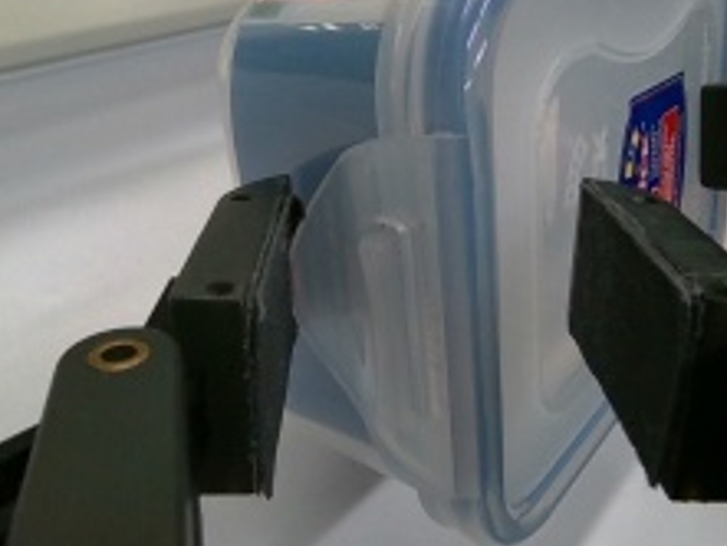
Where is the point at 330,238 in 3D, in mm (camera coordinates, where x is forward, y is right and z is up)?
(108, -5, 5)

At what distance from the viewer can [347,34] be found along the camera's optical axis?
0.10 m

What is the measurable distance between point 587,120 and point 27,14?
7.55 inches

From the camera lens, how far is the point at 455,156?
0.297ft

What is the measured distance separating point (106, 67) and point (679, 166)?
18.6 cm

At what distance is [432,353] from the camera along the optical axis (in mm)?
101

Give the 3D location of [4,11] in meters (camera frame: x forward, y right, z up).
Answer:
(0.226, -0.116, 0.085)

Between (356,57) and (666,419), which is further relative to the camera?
(356,57)

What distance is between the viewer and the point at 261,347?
79 mm

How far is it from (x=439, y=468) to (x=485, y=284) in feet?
0.10

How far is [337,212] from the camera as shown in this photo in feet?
0.34

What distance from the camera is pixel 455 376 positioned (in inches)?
3.95

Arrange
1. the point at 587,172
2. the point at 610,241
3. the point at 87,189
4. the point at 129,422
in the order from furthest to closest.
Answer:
the point at 87,189 → the point at 587,172 → the point at 610,241 → the point at 129,422

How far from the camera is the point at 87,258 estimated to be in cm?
18.9

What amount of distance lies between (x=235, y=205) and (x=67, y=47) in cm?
16.8

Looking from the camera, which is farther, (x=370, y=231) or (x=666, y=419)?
(x=370, y=231)

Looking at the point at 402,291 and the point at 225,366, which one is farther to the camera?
the point at 402,291

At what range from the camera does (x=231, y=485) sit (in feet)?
0.26

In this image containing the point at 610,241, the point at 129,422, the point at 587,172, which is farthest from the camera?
the point at 587,172

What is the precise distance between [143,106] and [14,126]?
41 mm

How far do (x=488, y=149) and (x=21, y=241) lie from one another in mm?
141

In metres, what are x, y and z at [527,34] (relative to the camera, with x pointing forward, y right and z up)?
(0.099, 0.023, 0.034)

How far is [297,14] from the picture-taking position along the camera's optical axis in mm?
107
